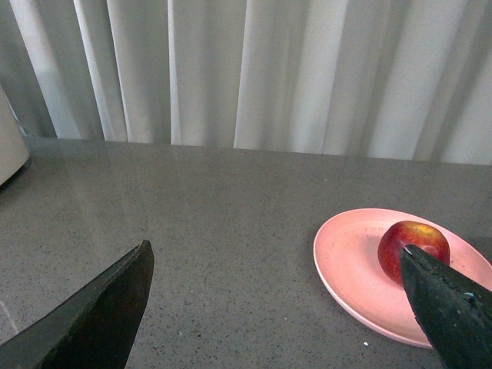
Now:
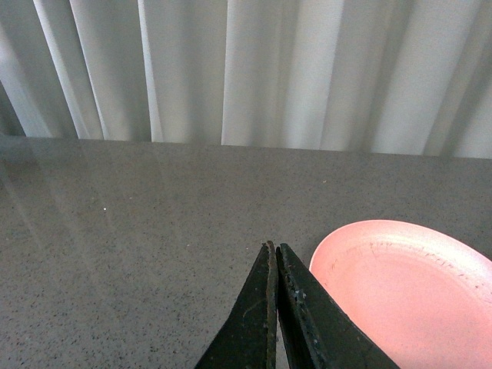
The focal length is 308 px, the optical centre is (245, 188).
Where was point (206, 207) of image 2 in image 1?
[223, 198]
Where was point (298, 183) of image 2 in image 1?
[303, 180]
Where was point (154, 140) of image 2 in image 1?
[173, 143]
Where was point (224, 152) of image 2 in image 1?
[237, 154]
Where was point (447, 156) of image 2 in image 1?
[435, 161]
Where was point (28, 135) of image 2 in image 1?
[59, 137]
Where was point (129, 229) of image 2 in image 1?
[158, 214]
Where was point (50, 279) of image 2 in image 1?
[95, 251]
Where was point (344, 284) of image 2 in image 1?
[342, 258]
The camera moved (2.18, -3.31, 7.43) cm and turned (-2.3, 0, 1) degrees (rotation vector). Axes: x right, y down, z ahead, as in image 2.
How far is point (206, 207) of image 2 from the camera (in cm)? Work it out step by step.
Same point in image 1: (223, 198)
Lens distortion: small
Corrected for the turn = (223, 198) rotated by (2.3, 0, -1) degrees = (223, 186)
Shift in y = 186 − 207 = -21 px
Pixels from centre = 186 − 188 = -2 px
Depth = (focal length × move down − pixels from centre × move ahead) ÷ shift = (308 × (-3.31) − (-2) × 7.43) ÷ (-21) = (-1019.48 − (-14.86)) ÷ (-21) = -1004.62 ÷ (-21) = 47.8 cm
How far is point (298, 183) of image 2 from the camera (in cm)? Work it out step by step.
Same point in image 1: (303, 180)
Lens distortion: small
Corrected for the turn = (303, 180) rotated by (2.3, 0, -1) degrees = (303, 167)
Shift in y = 167 − 183 = -16 px
Pixels from centre = 167 − 188 = -21 px
Depth = (focal length × move down − pixels from centre × move ahead) ÷ shift = (308 × (-3.31) − (-21) × 7.43) ÷ (-16) = (-1019.48 − (-156.03)) ÷ (-16) = -863.45 ÷ (-16) = 54.0 cm
